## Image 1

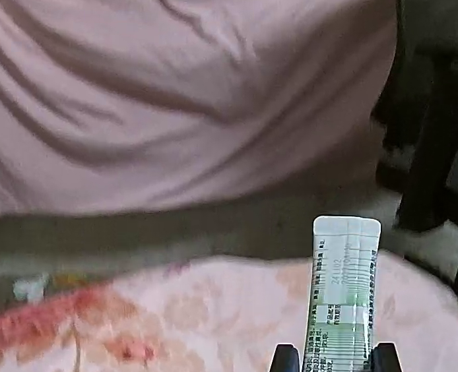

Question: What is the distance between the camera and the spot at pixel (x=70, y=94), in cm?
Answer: 94.8 cm.

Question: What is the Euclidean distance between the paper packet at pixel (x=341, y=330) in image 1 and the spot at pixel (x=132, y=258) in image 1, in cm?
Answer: 115.5 cm.

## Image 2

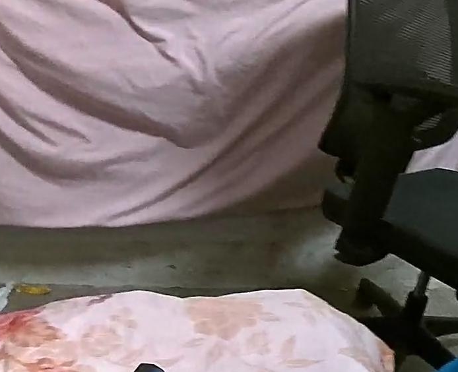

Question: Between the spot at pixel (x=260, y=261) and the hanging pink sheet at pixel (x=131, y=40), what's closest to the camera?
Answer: The hanging pink sheet at pixel (x=131, y=40).

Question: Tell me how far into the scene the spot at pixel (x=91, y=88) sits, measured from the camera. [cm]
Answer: 95.1 cm.

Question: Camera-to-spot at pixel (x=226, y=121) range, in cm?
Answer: 100.8 cm.

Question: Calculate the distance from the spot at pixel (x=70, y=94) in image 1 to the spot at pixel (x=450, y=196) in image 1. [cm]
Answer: 87.0 cm.

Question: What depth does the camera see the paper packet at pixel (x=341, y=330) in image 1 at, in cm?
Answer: 11.1 cm.

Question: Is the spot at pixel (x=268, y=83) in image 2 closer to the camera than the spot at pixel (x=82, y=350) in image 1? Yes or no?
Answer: No.

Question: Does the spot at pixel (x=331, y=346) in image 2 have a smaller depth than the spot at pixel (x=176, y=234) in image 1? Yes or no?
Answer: Yes.

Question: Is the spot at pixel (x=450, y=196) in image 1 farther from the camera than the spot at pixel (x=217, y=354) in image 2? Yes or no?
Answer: Yes.

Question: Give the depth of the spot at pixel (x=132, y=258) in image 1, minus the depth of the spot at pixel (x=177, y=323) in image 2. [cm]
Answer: 87.7 cm.

